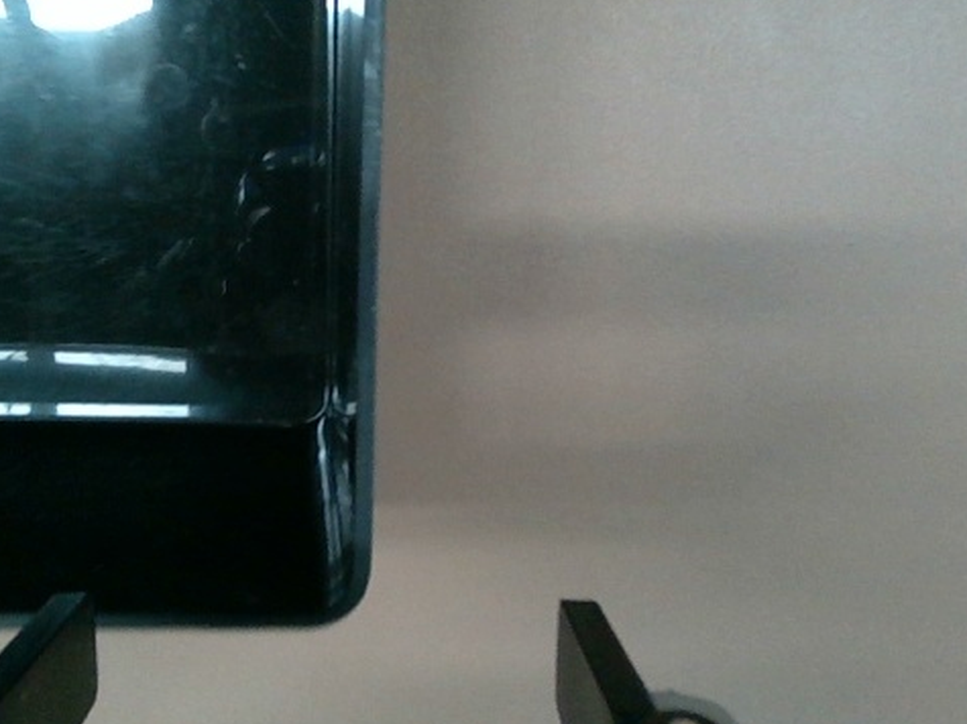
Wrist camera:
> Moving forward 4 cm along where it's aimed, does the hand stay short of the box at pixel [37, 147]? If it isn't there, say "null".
yes
